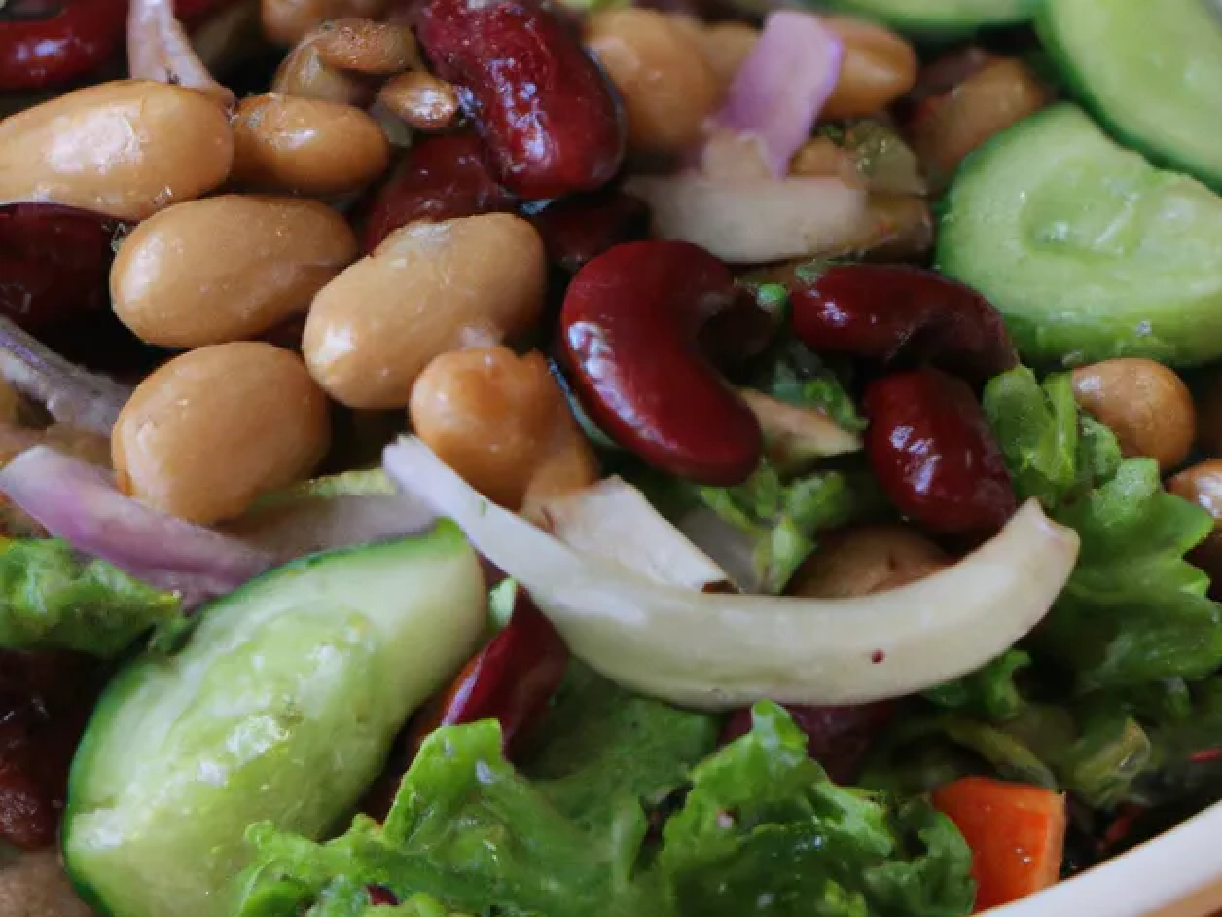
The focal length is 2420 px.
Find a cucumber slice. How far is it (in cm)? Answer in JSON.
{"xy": [261, 725], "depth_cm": 14.8}
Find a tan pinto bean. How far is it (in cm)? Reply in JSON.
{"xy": [226, 267], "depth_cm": 16.6}
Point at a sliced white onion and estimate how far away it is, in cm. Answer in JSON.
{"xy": [765, 625], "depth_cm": 15.5}
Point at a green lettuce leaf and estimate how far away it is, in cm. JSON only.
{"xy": [598, 875], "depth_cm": 14.8}
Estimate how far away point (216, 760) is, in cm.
14.8
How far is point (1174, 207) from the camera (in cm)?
19.0
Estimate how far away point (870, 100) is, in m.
0.195
